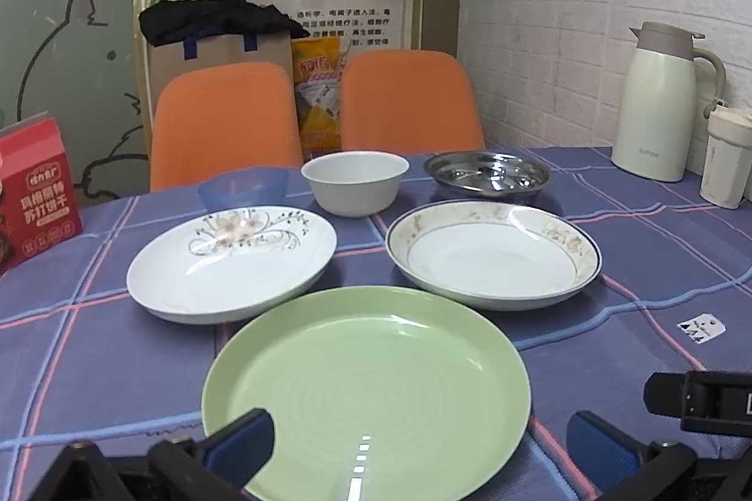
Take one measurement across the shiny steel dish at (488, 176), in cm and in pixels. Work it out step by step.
Real size: about 13.6 cm
Opposite edges: (425, 167), (546, 182)
Size in the image = sqrt((546 - 425)^2 + (182 - 167)^2) = 122 px
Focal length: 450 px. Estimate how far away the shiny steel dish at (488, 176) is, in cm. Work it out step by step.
Depth = focal length * real size / size in the image = 450 * 13.6 / 122 = 50.2 cm
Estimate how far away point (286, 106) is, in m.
0.91
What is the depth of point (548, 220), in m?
0.41
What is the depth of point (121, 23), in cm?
99.3
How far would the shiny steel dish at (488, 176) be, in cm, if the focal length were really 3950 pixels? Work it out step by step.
Depth = focal length * real size / size in the image = 3950 * 13.6 / 122 = 440.3 cm
